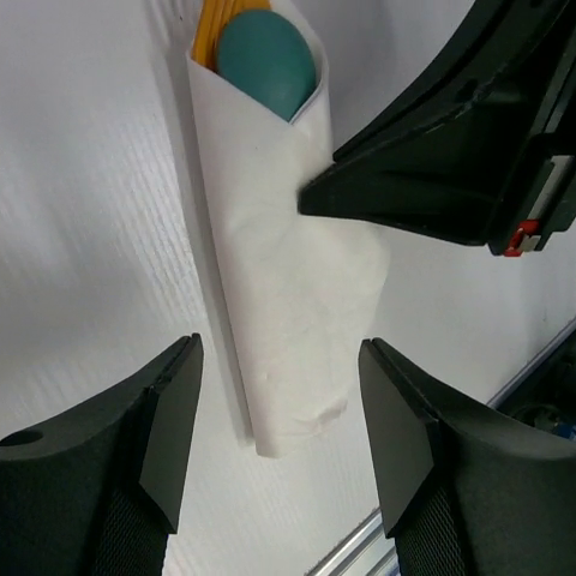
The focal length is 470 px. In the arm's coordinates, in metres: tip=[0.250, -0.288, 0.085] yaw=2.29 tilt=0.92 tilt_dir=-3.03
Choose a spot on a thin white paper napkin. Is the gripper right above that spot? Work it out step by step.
Thin white paper napkin: pixel (304, 279)
Going straight down, the gripper lands at: (180, 309)
Offset right in the picture ≈ 0.052 m
Offset up in the picture ≈ 0.011 m
Picture right, in the arm's axes = (cos(yaw), sin(yaw)) = (cos(2.29), sin(2.29)) = (-0.659, 0.752)
Picture up, in the arm's axes = (-sin(yaw), cos(yaw)) = (-0.752, -0.659)
Move = offset right * picture right + offset up * picture up = 0.052 * (-0.659, 0.752) + 0.011 * (-0.752, -0.659) = (-0.043, 0.032) m
New position = tip + move = (0.250, -0.288) + (-0.043, 0.032) = (0.207, -0.256) m
Length of the move = sqrt((-0.043)^2 + 0.032^2) = 0.054 m
Lined up (within 0.02 m)? 0.054 >= 0.02, so no
